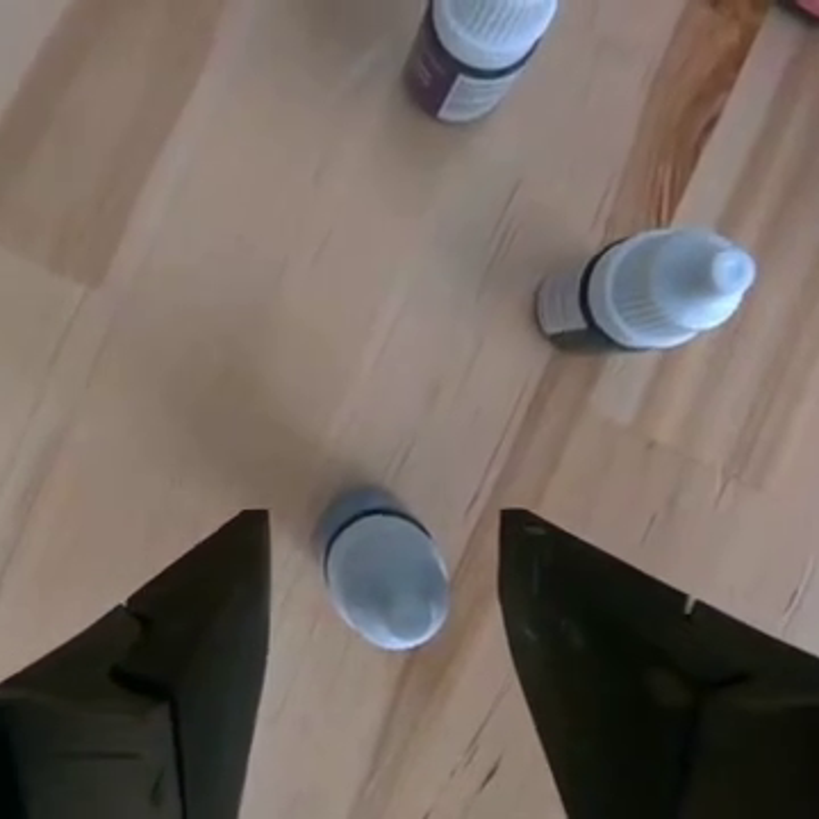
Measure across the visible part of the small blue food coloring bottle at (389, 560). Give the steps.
Real size ≈ 1.8 cm
Edge pixels: (339, 611), (423, 527)
Size in pixels = √((423 − 339)² + (611 − 527)²) = 119 px
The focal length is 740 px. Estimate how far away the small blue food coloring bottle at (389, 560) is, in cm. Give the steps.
Distance from the camera = focal length × real size / size in pixels = 740 × 1.8 / 119 = 11.2 cm
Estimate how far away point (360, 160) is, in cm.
13.8
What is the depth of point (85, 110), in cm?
13.5
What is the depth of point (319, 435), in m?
0.140
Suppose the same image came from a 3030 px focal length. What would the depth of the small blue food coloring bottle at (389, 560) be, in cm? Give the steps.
Distance from the camera = focal length × real size / size in pixels = 3030 × 1.8 / 119 = 45.8 cm
